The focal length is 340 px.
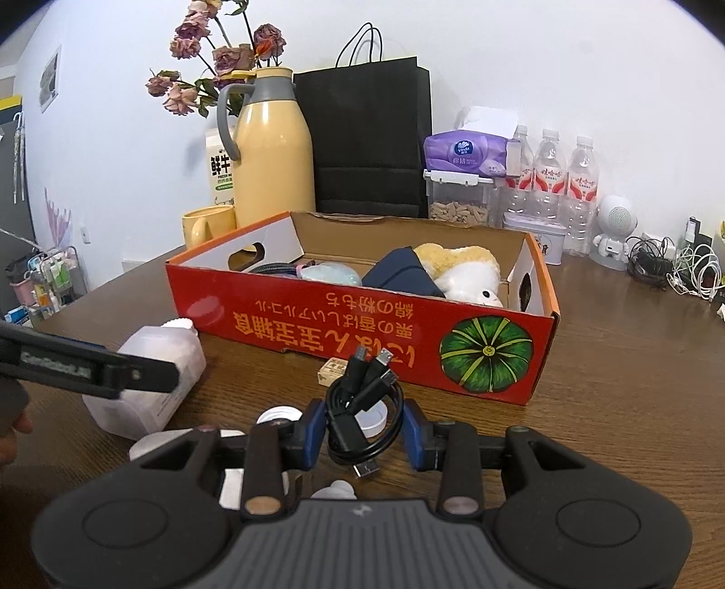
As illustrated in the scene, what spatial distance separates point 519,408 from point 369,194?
46.6 cm

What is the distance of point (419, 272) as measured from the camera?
0.882 ft

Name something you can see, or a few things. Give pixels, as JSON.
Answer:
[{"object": "red box", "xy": [363, 335]}, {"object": "coiled black cable", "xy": [363, 403]}]

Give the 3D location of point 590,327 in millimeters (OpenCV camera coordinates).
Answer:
(242, 0, 303)

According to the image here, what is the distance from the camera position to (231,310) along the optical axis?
26.7cm

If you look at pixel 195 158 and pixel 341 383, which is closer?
pixel 341 383

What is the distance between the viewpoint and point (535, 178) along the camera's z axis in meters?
0.495

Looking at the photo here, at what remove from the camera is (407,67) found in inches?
16.54

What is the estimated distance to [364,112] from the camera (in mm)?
495

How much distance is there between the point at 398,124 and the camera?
0.480m

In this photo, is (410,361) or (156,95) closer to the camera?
(410,361)

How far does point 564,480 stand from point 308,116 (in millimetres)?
658

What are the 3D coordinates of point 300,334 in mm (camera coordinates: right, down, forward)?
(-47, 5, 250)

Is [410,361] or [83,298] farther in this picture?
[83,298]

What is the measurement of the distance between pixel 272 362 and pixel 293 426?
169 millimetres

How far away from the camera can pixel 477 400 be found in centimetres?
21.8

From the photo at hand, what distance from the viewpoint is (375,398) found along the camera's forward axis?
0.147 m

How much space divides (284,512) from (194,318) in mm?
286
